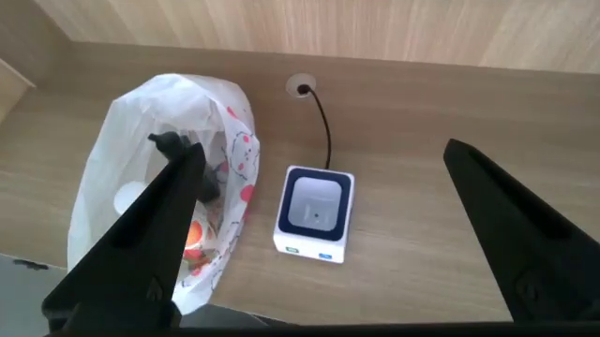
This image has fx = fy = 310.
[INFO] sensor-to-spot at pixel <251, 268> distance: 43.3 centimetres
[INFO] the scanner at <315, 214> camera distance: 40.0 centimetres
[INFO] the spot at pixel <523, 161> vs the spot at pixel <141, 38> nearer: the spot at pixel <523, 161>
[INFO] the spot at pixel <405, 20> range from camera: 51.5 centimetres
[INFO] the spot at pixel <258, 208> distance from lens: 47.7 centimetres
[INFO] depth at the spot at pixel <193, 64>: 65.5 centimetres
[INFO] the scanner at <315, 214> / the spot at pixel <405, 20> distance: 36.6 centimetres
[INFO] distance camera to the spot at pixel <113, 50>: 70.3 centimetres
